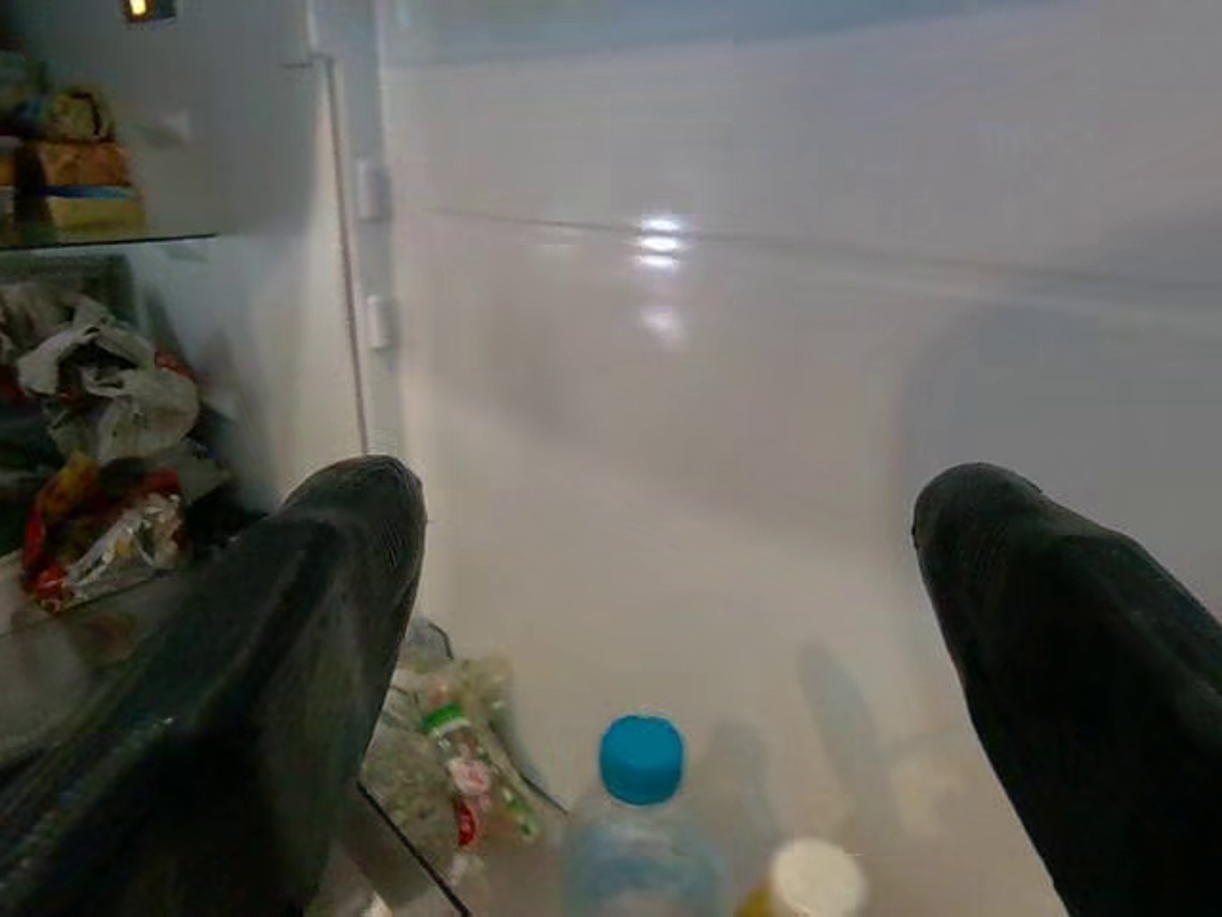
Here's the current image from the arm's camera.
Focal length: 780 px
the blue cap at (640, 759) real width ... 1.2 in
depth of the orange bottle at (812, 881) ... 9.4 in
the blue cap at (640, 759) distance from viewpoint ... 10.3 in
